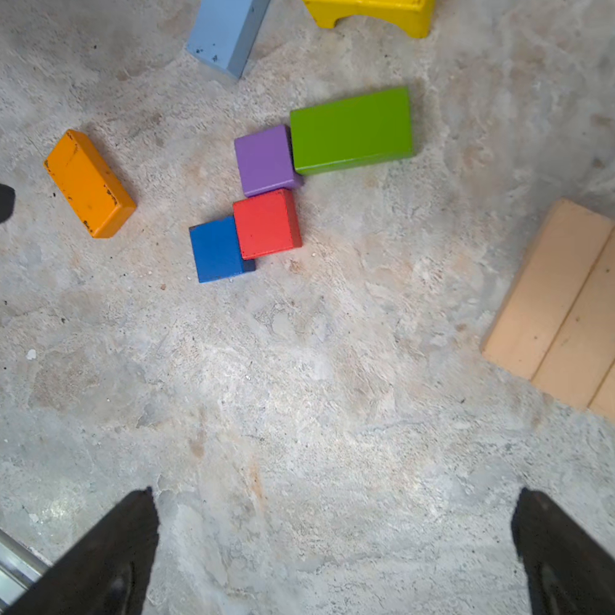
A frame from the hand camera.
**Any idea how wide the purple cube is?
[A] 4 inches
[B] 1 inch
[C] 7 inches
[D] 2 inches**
[B] 1 inch

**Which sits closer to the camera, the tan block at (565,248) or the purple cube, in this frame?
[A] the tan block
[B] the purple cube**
[A] the tan block

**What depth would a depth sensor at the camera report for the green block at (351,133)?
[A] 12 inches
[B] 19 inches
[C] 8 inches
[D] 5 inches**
[C] 8 inches

